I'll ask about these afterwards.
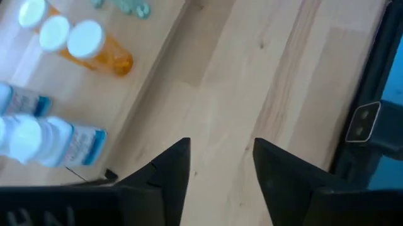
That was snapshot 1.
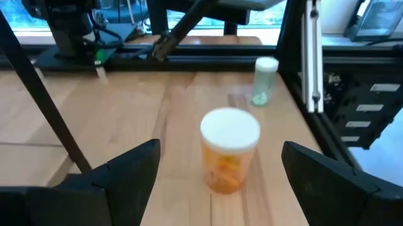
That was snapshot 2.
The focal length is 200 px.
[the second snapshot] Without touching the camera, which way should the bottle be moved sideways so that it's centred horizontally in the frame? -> left
